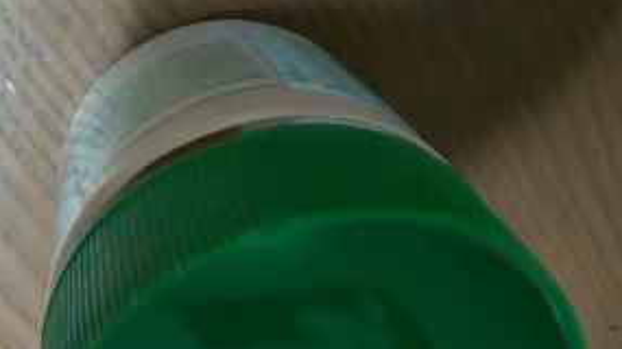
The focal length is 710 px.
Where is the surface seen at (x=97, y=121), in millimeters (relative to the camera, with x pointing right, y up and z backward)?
(-37, 9, -121)

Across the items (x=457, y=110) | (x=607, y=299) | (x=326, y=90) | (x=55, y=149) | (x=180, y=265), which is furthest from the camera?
(x=607, y=299)

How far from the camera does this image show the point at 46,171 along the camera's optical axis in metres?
0.145

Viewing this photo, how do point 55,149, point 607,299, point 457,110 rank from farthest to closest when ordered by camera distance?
1. point 607,299
2. point 457,110
3. point 55,149

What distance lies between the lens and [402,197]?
2.94 inches

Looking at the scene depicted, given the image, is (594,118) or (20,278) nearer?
(20,278)

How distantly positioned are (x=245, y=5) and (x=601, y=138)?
94 millimetres

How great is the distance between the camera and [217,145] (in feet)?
0.275

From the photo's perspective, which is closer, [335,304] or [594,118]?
[335,304]

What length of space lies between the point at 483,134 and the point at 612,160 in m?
0.037

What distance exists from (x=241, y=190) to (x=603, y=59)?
124 millimetres

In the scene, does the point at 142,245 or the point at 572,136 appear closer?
the point at 142,245

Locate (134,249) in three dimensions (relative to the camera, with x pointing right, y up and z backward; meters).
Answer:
(-0.019, -0.008, -0.074)

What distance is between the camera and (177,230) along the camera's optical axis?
0.073 metres

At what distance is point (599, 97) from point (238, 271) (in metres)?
0.131

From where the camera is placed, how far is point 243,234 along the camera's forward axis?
2.74 inches

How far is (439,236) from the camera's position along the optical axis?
0.244 feet

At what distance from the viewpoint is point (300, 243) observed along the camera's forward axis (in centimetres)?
7.1

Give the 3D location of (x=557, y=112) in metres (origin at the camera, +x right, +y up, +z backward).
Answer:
(0.057, 0.014, -0.173)

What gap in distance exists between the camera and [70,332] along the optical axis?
7.3 centimetres

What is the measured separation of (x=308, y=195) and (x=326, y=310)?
0.013 m

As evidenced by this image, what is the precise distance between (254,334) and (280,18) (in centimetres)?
8.7

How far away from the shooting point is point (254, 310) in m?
0.073
